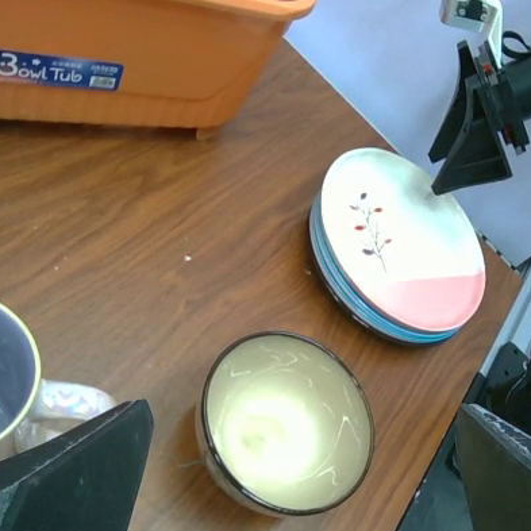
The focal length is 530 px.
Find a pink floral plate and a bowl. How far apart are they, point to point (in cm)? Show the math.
Pink floral plate: pixel (404, 243), depth ≈ 53.5 cm
Bowl: pixel (284, 415), depth ≈ 41.5 cm
Offset in the image plane ≈ 19.0 cm
Depth offset = 53.5 - 41.5 = 12.0 cm
Straight-line distance = sqrt(offset in the image plane^2 + depth offset^2) = sqrt(19.0^2 + 12.0^2) = 22.5 cm
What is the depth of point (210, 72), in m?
0.43
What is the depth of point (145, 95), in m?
0.43
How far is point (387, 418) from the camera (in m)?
0.48
